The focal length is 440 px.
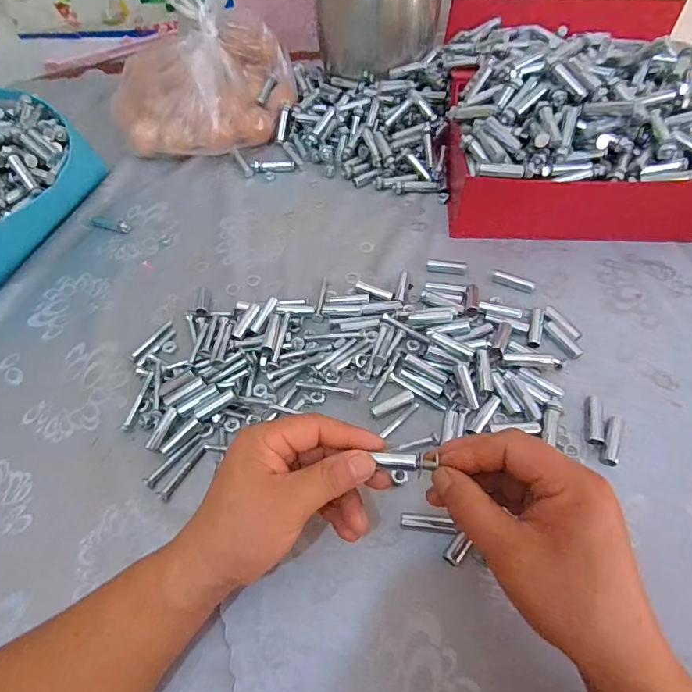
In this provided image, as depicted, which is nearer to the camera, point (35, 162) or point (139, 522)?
point (139, 522)

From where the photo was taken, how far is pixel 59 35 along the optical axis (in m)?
0.717

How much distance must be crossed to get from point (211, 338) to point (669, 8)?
2.390 ft

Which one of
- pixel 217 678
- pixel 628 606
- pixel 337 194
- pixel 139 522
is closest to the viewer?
pixel 628 606

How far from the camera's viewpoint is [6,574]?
31.3cm

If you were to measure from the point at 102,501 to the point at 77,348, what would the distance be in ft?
0.542

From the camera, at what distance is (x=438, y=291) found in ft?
1.461

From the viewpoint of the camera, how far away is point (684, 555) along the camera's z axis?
32.1 centimetres

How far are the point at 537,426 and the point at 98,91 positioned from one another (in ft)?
2.697

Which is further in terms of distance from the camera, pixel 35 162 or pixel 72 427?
pixel 35 162

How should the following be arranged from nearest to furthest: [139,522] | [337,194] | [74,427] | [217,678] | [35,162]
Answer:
[217,678] → [139,522] → [74,427] → [35,162] → [337,194]

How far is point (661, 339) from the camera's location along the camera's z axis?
0.419 meters

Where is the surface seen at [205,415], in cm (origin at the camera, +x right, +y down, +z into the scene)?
(-12.0, 5.9, 36.5)

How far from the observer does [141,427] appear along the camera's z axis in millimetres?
372

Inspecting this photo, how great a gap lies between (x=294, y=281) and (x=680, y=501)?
37.1cm

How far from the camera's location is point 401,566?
1.034 ft

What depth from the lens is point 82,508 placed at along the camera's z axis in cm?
33.7

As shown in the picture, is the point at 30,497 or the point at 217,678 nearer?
the point at 217,678

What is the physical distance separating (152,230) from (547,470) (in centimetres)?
48.0

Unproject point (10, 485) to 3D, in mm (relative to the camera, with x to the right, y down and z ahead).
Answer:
(-282, 117, 350)

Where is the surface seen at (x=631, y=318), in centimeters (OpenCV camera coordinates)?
(26.2, -2.5, 43.1)

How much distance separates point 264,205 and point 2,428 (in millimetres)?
358

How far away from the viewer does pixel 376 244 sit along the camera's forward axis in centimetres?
49.1
